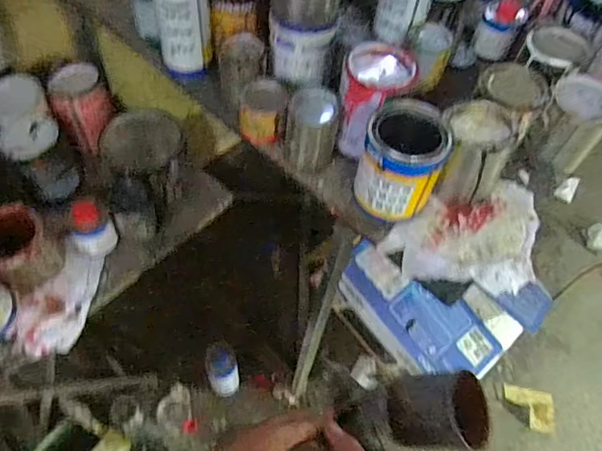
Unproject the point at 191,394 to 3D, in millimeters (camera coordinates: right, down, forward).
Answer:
(-316, 488, 1395)

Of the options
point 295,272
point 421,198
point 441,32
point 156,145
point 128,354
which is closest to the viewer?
point 421,198

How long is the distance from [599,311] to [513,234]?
3.773 ft

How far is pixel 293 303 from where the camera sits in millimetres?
1517

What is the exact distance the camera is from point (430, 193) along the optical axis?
0.685 m

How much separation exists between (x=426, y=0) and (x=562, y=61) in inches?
8.57

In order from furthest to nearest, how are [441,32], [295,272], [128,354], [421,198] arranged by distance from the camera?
[295,272]
[128,354]
[441,32]
[421,198]

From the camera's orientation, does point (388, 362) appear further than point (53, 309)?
Yes

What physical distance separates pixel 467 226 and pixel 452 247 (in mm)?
43

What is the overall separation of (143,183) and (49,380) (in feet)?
1.882

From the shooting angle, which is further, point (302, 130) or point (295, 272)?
point (295, 272)

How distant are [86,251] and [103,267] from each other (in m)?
0.040

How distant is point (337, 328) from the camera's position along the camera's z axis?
1456 mm

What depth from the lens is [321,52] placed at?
0.741m

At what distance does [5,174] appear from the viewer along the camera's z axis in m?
0.798

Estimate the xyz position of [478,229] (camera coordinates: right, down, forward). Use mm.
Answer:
(243, 6, 678)

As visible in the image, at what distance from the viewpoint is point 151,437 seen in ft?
4.362

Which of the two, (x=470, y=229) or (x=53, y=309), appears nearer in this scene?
(x=470, y=229)

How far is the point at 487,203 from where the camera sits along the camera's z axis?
0.703 m

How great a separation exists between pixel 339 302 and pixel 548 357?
2.277ft

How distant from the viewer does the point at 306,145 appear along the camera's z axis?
0.695 meters

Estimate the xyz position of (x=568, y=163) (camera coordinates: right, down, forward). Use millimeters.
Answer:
(400, -93, 749)

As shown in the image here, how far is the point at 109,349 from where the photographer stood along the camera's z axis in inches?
54.23
